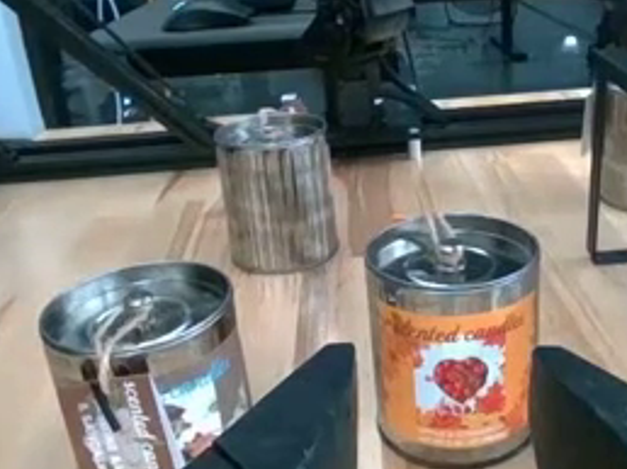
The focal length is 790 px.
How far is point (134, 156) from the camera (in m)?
0.788
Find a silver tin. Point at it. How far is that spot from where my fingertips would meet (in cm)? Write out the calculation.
Where the fingertips would meet: at (447, 376), depth ≈ 10.9 cm
Silver tin: at (273, 149), depth ≈ 51.7 cm
Forward = object depth - fingertip depth = 51.7 - 10.9 = 40.8 cm
Right of the fingertips ≈ -7.4 cm
Down from the fingertips ≈ -7.9 cm
Total distance = √(forward² + right² + down²) = √(40.8² + (-7.4)² + (-7.9)²) = 42.2 cm
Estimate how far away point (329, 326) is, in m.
0.479
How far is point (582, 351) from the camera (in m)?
0.437
